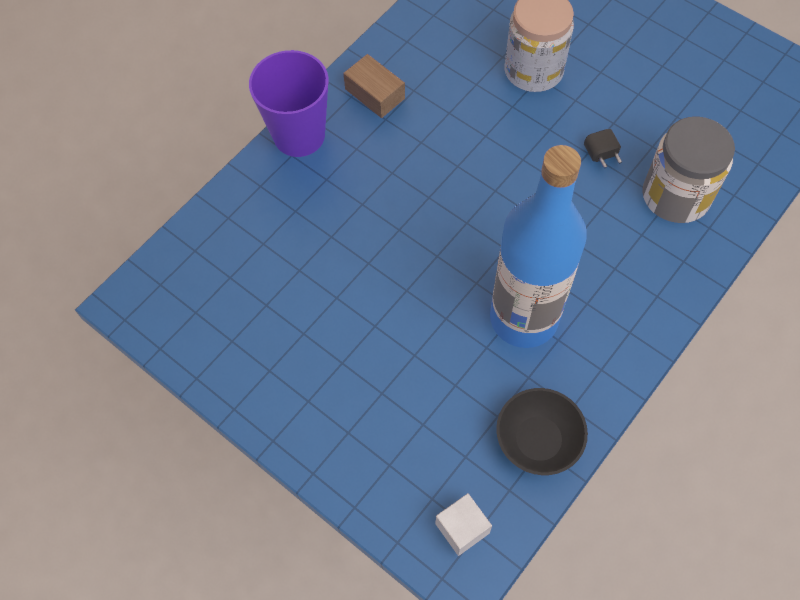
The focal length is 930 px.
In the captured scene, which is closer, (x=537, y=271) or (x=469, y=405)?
(x=537, y=271)

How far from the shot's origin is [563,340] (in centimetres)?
100.8

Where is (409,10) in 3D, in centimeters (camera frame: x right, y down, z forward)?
(1.2, -37.8, 121.4)

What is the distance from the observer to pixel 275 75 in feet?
3.538

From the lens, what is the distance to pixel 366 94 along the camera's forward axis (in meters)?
1.124

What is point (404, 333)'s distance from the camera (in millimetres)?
1015

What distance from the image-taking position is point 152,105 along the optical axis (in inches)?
82.01

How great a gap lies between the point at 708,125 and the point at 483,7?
365 mm

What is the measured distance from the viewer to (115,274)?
105.3 centimetres

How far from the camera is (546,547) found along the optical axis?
5.401 ft

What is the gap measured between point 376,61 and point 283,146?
0.523 ft

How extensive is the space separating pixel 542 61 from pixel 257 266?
411 mm

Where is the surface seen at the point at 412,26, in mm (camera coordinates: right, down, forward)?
(16, -354, 1202)

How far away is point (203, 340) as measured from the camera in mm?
1016

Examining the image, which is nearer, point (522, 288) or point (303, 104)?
point (522, 288)

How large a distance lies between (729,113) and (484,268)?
0.371 meters

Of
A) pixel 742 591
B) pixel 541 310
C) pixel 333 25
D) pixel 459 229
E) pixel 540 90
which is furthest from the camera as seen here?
pixel 333 25
